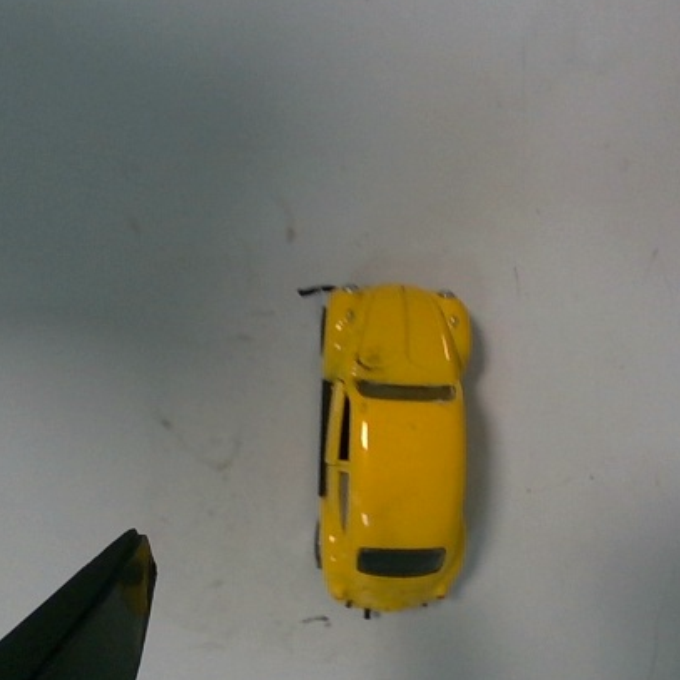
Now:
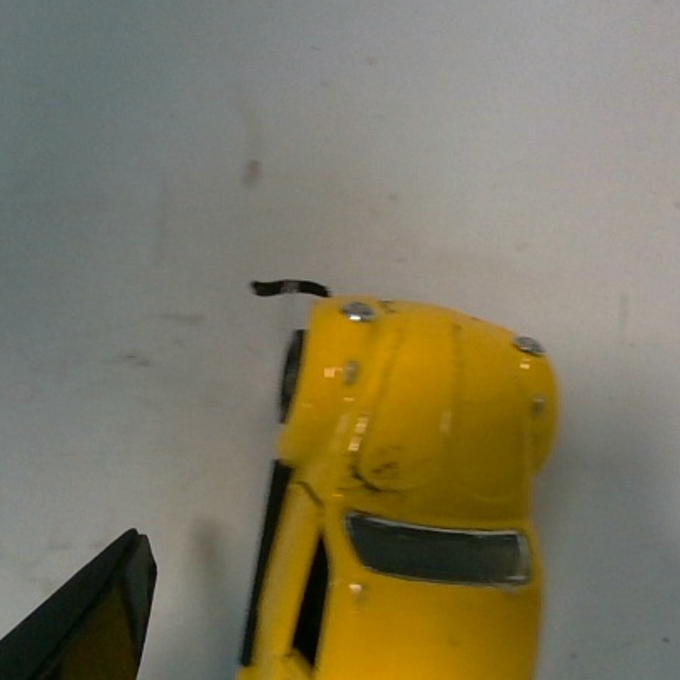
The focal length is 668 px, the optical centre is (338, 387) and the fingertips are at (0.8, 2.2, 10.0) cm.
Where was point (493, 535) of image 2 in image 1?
[435, 385]
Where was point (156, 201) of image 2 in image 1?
[243, 256]
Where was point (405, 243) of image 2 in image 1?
[377, 258]
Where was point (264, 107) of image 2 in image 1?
[292, 201]
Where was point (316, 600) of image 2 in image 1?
[346, 426]
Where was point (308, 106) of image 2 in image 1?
[314, 196]
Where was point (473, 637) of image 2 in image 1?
[423, 425]
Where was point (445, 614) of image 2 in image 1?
[407, 414]
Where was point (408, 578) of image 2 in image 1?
[387, 400]
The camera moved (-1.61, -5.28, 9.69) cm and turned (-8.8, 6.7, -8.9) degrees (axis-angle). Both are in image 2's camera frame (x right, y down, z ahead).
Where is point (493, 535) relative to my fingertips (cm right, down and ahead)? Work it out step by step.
In image 1: (435, 385)
Lens distortion: small
With the camera's turn undone = (435, 385) rotated by (8.8, -6.7, 8.9) degrees = (364, 291)
Disparity in y = 291 - 535 = -244 px
Pixels from centre = 291 - 387 = -96 px
Depth = (focal length * move down - pixels from centre * move ahead) / disparity = (668 * (-5.28) - (-96) * 9.69) / (-244) = (-3527.04 - (-930.24)) / (-244) = -2596.8 / (-244) = 10.6 cm
Right of the camera = (x - centre x) * depth / focal length = (493 - 338) * 10.6 / 668 = 2.5 cm
Down from the camera = (y - centre y) * depth / focal length = (535 - 387) * 10.6 / 668 = 2.3 cm
From the fingertips = (right, down, depth) - fingertips = (2.5, 2.3, 10.6) - (0.8, 2.2, 10.0) = (1.7, 0.1, 0.6) cm
Would the fingertips close on that exact spot? maybe
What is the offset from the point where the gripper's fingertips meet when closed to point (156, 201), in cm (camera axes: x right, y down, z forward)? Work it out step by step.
In image 1: (243, 256)
Lens distortion: small
With the camera's turn undone = (243, 256) rotated by (8.8, -6.7, 8.9) degrees = (187, 121)
Disparity in y = 121 - 201 = -80 px
Pixels from centre = 121 - 387 = -266 px
Depth = (focal length * move down - pixels from centre * move ahead) / disparity = (668 * (-5.28) - (-266) * 9.69) / (-80) = (-3527.04 - (-2577.54)) / (-80) = -949.5 / (-80) = 11.9 cm
Right of the camera = (x - centre x) * depth / focal length = (156 - 338) * 11.9 / 668 = -3.2 cm
Down from the camera = (y - centre y) * depth / focal length = (201 - 387) * 11.9 / 668 = -3.3 cm
From the fingertips = (right, down, depth) - fingertips = (-3.2, -3.3, 11.9) - (0.8, 2.2, 10.0) = (-4.0, -5.5, 1.9) cm
Would the fingertips close on that exact spot? no
